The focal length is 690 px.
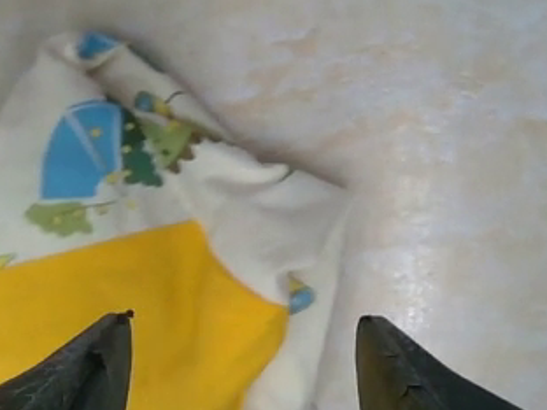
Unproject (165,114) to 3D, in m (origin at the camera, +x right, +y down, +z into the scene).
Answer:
(-0.057, -0.047, 0.363)

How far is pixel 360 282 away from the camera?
402 millimetres

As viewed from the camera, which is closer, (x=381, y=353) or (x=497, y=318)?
(x=381, y=353)

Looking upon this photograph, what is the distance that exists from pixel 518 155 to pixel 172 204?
19.5cm

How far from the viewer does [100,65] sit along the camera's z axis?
362 millimetres

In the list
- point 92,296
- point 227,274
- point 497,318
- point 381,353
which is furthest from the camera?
point 497,318

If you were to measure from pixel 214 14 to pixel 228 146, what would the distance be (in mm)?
77

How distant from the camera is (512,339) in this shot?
40.6cm

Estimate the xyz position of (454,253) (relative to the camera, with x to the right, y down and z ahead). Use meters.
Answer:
(0.105, 0.028, 0.398)

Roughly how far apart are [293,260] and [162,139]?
0.092 m

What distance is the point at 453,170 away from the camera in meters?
0.391

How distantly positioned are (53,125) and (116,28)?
0.231 feet

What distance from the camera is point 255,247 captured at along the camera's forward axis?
34.0cm

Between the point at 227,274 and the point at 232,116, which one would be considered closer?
the point at 227,274

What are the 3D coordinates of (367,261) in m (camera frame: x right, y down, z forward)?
(0.054, 0.033, 0.400)

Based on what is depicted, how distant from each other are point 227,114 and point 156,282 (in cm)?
10.2

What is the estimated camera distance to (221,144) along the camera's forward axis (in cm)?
36.0

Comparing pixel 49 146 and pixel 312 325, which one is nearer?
pixel 49 146

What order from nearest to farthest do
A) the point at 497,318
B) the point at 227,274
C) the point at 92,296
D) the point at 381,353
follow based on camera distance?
the point at 381,353 < the point at 227,274 < the point at 92,296 < the point at 497,318

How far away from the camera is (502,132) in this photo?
1.273 ft

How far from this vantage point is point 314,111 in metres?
0.387

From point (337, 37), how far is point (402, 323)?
16.9cm

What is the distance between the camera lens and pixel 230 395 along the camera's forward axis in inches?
14.13
